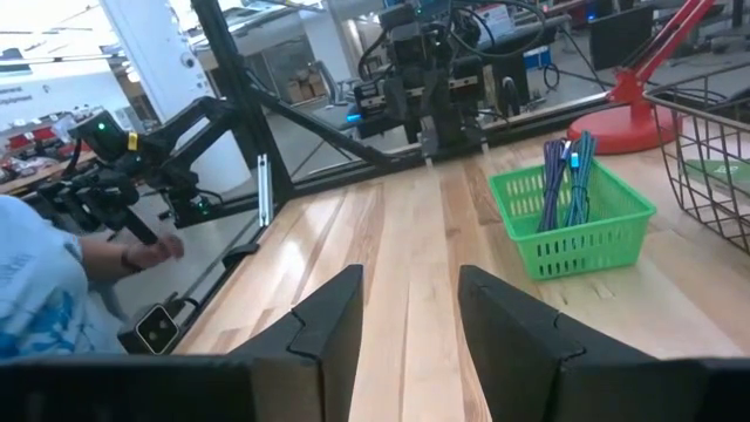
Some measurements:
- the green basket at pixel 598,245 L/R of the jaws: right
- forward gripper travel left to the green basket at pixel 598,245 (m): 0.187
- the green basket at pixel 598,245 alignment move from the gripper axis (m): right: 0.173 and down: 0.079
